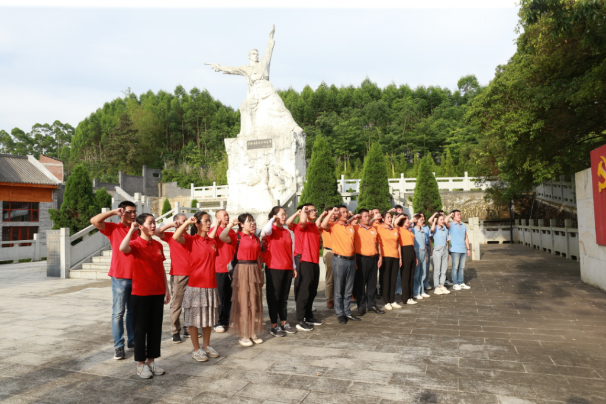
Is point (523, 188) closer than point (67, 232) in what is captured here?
No

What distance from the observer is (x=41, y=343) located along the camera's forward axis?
473 cm

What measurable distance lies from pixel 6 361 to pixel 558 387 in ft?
16.0

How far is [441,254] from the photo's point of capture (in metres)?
7.41

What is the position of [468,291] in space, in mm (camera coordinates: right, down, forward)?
(2980, 1604, 7633)

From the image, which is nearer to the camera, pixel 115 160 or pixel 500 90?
pixel 500 90

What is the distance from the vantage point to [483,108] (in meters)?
11.0

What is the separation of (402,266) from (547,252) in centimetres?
965

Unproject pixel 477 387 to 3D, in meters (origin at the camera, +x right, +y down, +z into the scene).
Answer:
(1.34, 1.42, 3.27)

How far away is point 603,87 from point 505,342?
5.64 m

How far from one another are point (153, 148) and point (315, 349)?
144ft

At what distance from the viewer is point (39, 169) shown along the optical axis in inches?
834

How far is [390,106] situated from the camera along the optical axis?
4612cm

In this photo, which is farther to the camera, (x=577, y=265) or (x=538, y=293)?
(x=577, y=265)

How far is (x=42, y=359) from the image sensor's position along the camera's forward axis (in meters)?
4.16

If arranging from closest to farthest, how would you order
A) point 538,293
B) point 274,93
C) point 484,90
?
point 538,293
point 484,90
point 274,93

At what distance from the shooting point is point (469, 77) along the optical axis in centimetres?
4862

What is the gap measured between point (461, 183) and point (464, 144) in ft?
38.5

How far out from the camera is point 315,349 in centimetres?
434

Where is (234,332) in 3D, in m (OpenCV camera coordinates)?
(-0.73, 1.39, 4.54)

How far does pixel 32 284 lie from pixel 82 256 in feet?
6.50

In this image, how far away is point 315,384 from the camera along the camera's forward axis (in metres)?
3.38

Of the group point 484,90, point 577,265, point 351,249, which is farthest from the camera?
point 484,90
